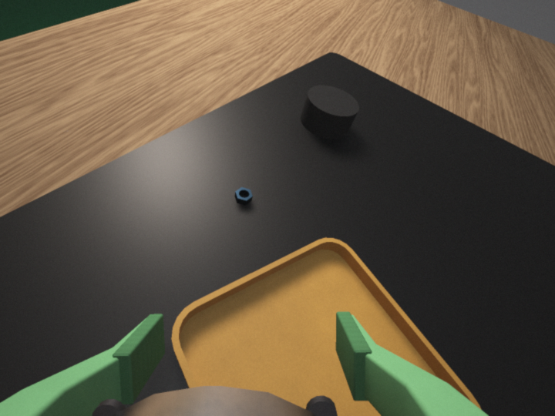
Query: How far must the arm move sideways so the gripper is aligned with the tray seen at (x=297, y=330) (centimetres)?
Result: 2.0 cm right
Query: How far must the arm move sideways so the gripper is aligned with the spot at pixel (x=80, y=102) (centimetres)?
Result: 13.2 cm left
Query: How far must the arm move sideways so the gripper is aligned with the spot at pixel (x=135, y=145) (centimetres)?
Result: 8.5 cm left
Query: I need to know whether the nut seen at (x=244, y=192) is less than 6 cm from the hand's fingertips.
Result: no
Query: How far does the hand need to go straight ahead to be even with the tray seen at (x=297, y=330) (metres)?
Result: roughly 0.026 m
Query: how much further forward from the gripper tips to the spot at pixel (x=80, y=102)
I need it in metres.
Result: roughly 0.114 m
